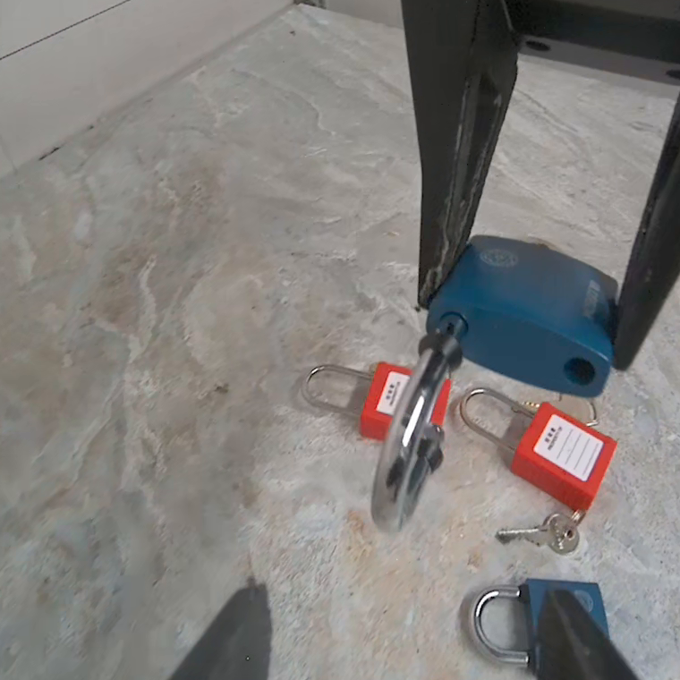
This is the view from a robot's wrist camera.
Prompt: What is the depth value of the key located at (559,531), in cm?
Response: 31.4 cm

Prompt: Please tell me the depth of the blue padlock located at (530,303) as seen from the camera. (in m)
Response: 0.141 m

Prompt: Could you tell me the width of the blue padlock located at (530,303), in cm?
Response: 4.1 cm

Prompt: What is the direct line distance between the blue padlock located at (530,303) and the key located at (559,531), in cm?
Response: 21.7 cm

